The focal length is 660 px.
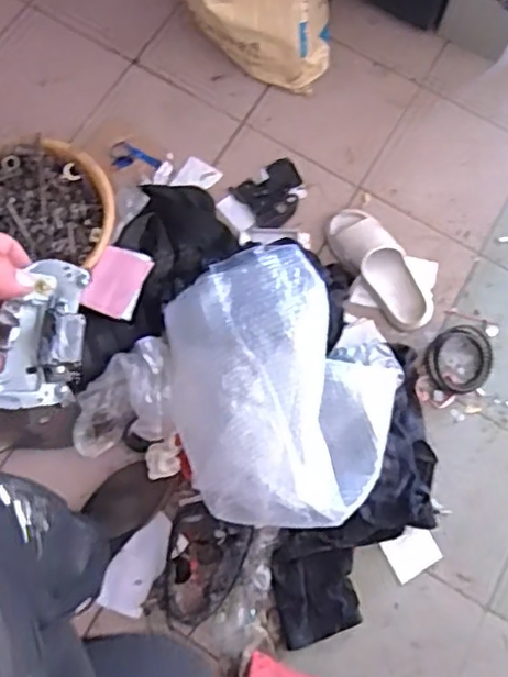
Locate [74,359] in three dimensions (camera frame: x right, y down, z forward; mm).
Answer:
(-120, 10, 479)

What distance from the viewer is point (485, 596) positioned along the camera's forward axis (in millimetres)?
1293

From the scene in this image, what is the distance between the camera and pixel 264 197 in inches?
55.76

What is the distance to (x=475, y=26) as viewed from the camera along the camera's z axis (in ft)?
4.48

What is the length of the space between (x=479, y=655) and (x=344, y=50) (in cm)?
125.7

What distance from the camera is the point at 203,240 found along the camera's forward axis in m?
1.35

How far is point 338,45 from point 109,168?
0.59 m

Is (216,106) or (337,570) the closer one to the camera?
(337,570)

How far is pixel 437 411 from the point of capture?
4.407 ft

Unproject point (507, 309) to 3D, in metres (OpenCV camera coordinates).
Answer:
(0.533, -0.063, 1.360)

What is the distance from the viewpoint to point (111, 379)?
4.305 ft

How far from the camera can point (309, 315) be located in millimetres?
1184

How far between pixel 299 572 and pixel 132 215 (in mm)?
735

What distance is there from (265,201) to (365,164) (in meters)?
0.24

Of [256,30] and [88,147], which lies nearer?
[256,30]

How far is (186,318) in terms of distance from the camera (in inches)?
48.74

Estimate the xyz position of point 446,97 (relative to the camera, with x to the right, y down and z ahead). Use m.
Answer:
(0.449, -0.562, 1.438)

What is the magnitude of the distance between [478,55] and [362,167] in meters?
0.42

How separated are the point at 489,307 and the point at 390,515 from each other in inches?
18.29

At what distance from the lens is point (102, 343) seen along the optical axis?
129.5 cm

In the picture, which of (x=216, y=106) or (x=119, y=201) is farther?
(x=216, y=106)
